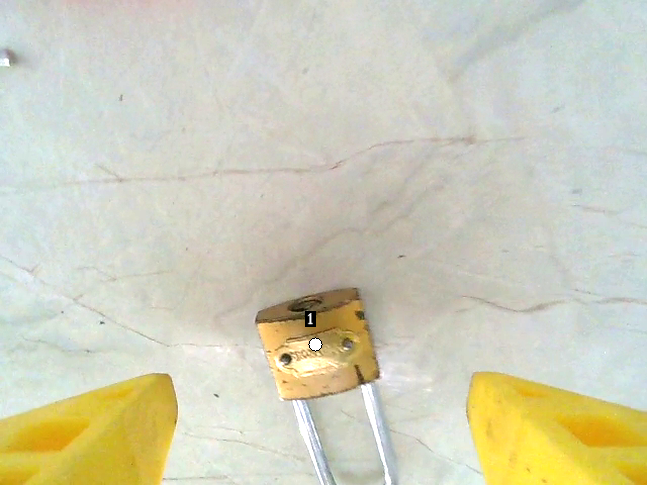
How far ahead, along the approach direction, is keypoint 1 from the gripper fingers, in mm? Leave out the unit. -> 17
